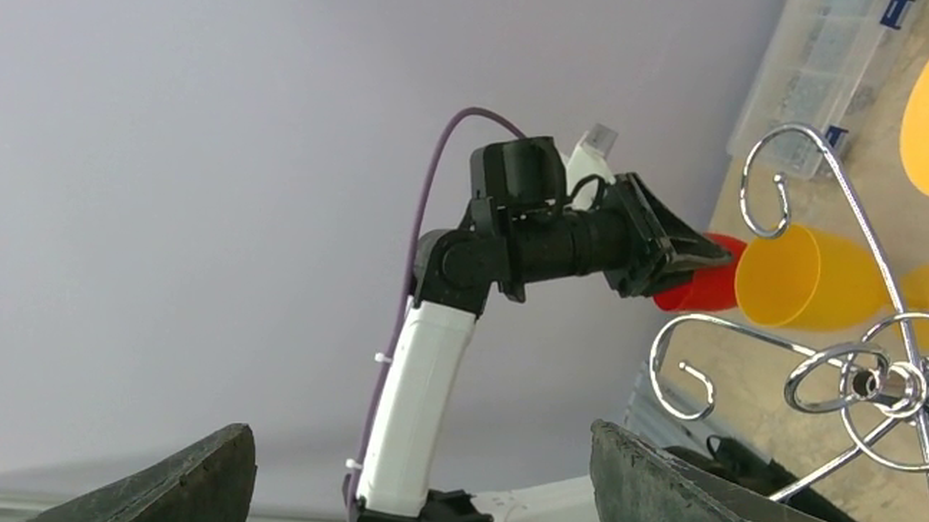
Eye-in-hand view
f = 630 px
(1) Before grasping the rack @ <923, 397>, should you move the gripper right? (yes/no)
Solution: yes
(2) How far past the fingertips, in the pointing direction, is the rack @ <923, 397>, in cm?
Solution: approximately 4.2 centimetres
